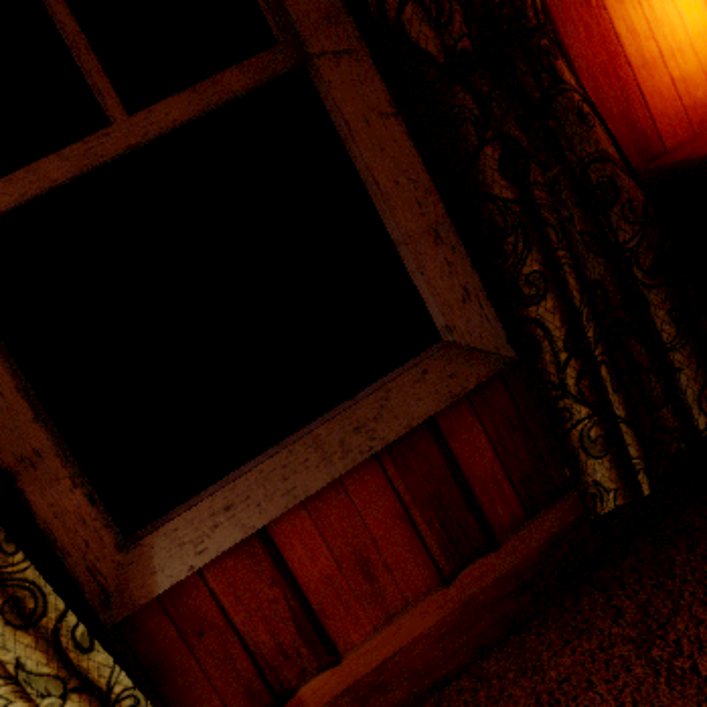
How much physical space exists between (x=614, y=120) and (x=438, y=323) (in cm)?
68

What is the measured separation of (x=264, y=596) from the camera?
1.43 m

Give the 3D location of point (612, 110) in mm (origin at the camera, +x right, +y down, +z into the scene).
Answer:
(627, -604, 1657)

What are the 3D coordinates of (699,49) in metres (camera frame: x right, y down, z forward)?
(0.87, -0.78, 1.74)

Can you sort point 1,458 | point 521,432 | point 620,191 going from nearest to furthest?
1. point 1,458
2. point 620,191
3. point 521,432

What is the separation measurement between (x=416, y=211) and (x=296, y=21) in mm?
480

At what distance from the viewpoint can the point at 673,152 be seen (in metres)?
1.67

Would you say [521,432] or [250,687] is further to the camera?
[521,432]

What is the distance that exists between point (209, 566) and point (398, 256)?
2.64 feet

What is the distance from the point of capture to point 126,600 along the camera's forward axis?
1.28 m

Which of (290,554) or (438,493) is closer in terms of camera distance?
(290,554)

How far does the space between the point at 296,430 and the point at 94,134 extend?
2.50 feet

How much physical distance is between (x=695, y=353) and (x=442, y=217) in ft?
2.13

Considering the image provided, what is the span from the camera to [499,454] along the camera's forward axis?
1614 mm

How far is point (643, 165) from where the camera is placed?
170cm

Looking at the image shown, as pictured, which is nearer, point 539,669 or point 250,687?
point 250,687

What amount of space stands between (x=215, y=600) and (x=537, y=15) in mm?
1439

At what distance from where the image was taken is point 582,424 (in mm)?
1503

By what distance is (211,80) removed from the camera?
130 cm

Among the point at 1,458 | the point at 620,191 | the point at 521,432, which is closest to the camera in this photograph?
the point at 1,458

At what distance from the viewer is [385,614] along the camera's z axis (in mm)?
1537

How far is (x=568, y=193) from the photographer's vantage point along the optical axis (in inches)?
57.4

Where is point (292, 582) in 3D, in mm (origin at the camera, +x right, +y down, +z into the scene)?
(-142, 500, 1449)
